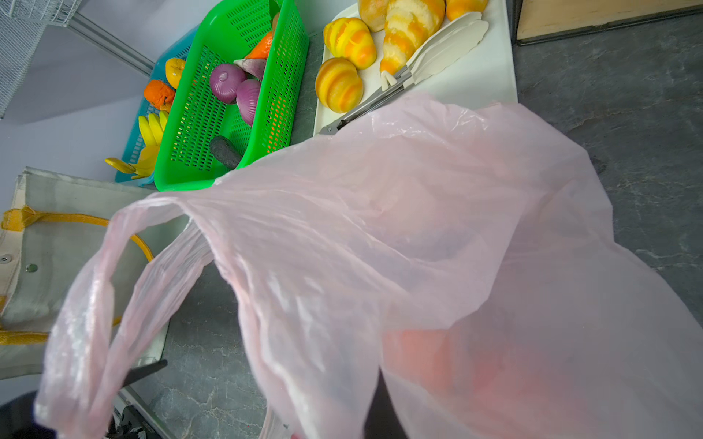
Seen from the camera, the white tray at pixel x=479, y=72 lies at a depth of 28 cm.
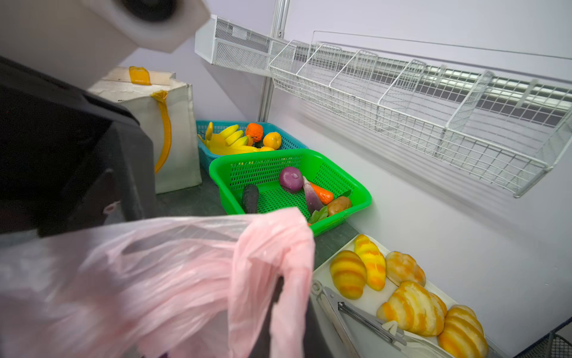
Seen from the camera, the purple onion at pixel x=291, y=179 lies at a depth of 57 cm.
